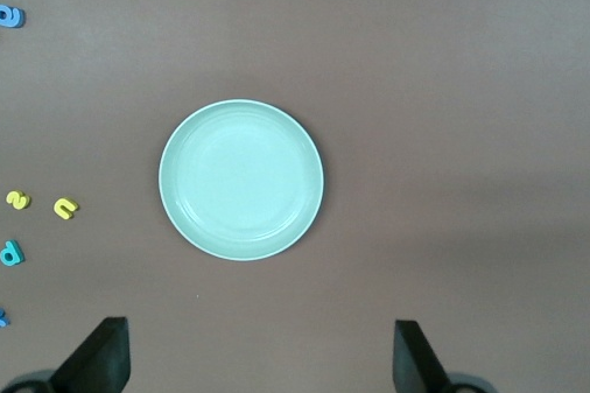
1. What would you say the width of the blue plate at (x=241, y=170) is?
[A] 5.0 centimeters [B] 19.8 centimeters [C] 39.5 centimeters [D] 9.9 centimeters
B
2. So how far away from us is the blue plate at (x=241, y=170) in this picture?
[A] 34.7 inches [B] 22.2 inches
B
